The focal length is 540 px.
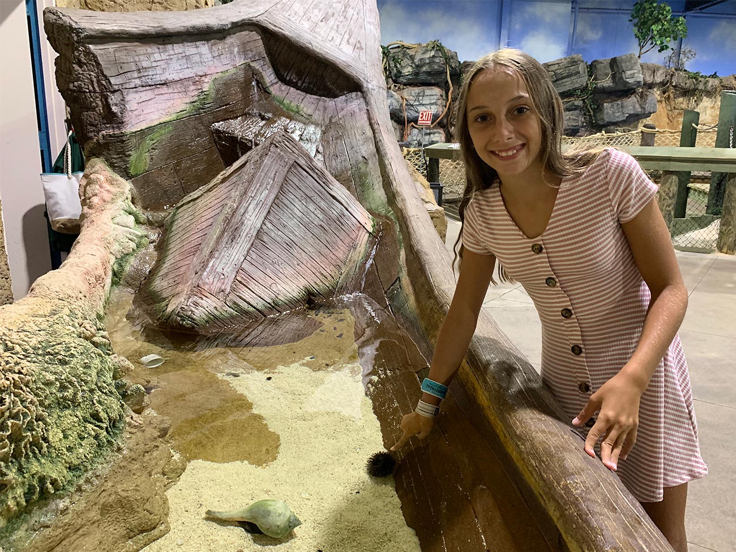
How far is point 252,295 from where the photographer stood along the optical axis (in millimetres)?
2645

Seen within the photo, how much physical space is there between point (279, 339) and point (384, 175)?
5.69 feet

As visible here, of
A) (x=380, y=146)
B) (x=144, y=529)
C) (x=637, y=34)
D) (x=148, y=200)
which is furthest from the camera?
(x=637, y=34)

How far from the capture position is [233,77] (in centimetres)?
362

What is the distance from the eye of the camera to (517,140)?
1.28 m

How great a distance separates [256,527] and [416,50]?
14.3 m

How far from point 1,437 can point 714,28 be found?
17.9 metres

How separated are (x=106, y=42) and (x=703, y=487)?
3.54 meters

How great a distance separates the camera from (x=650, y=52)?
1523cm

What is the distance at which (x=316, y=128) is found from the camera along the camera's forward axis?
386 centimetres

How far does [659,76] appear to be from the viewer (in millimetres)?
15320

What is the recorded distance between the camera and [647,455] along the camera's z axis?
1.39m

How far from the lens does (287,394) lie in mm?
2006

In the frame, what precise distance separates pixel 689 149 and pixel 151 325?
6551 millimetres

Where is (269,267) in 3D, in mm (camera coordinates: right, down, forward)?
(-500, -43, 2768)

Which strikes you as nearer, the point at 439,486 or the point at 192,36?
the point at 439,486

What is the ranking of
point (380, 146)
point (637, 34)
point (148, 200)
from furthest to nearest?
point (637, 34) > point (380, 146) > point (148, 200)

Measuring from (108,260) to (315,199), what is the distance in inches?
43.9

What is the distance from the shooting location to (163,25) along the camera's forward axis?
10.5ft

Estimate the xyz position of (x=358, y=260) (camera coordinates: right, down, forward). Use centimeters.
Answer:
(-5, -9, 311)

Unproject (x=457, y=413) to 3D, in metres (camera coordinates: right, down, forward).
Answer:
(0.29, 0.45, 1.78)

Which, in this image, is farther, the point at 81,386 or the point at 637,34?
the point at 637,34
